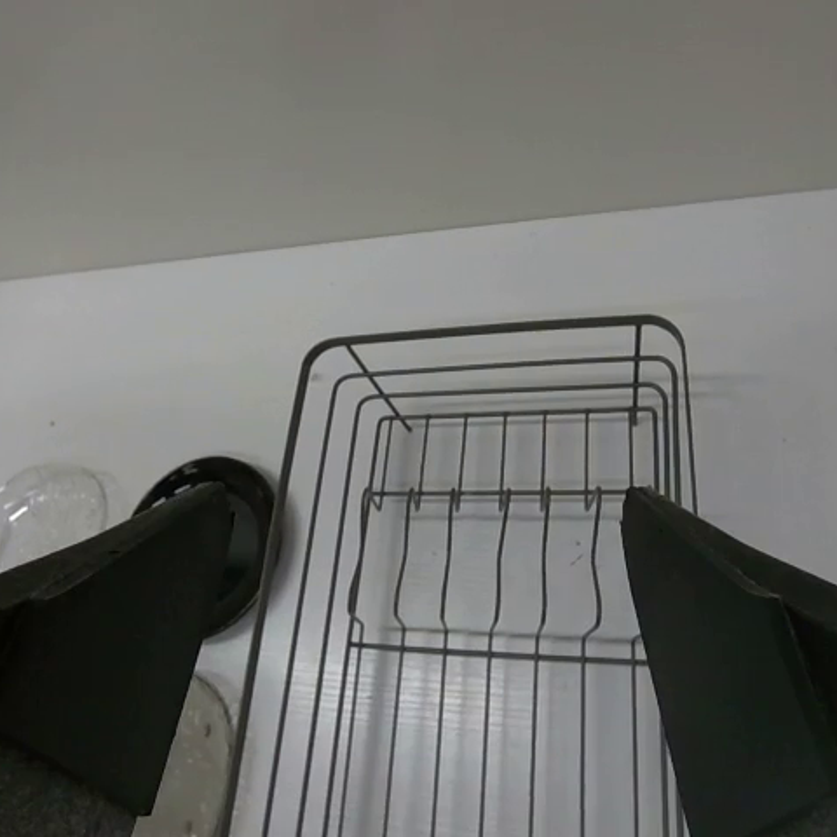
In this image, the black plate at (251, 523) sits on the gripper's left.
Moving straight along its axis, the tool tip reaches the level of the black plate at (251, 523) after 8 inches.
